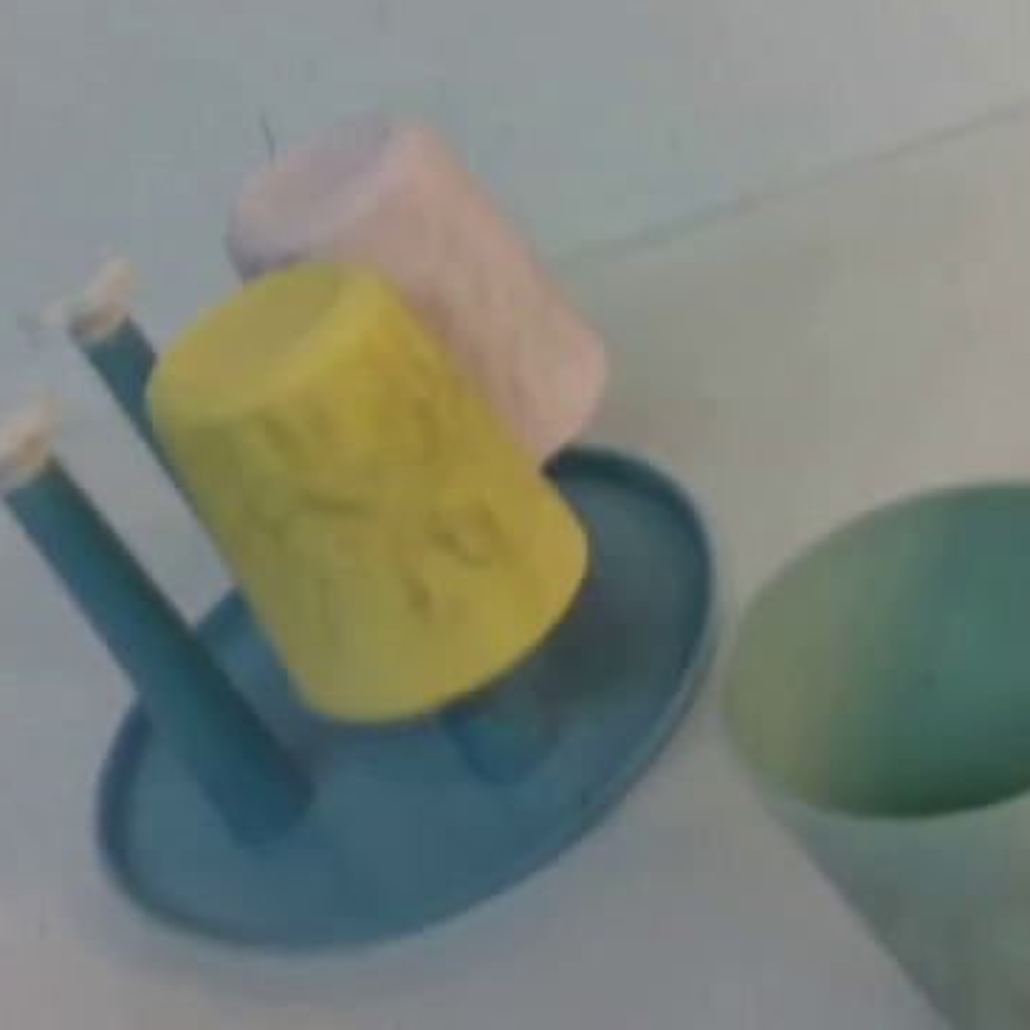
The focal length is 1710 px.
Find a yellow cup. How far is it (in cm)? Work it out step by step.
Pixel: (404, 554)
Opposite edges: (236, 295), (486, 681)
Span in pixels = sqrt((486 - 236)^2 + (681 - 295)^2) = 460 px
Actual span ≈ 10.0 cm
Depth = focal length * actual span / span in pixels = 1710 * 10.0 / 460 = 37.2 cm
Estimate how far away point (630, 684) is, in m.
0.44
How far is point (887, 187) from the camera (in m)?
0.58
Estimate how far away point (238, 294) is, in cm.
38.1
